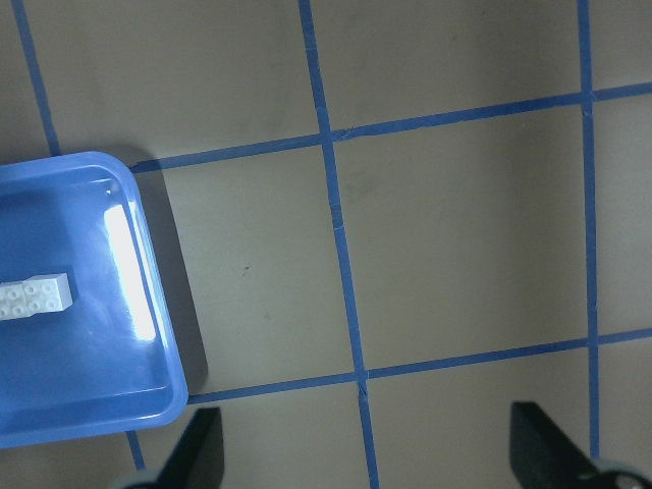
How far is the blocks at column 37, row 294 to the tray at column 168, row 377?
Approximately 14.6 centimeters.
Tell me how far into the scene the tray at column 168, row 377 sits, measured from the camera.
Depth: 48.2 centimeters.
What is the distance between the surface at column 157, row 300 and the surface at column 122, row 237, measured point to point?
It comes to 7.0 centimeters.
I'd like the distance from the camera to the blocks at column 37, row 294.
Close to 43.9 centimeters.
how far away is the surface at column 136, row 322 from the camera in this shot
46.9 centimeters, roughly.
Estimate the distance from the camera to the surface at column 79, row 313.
Looks like 46.6 centimeters.
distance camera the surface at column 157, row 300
The depth is 43.6 centimeters.
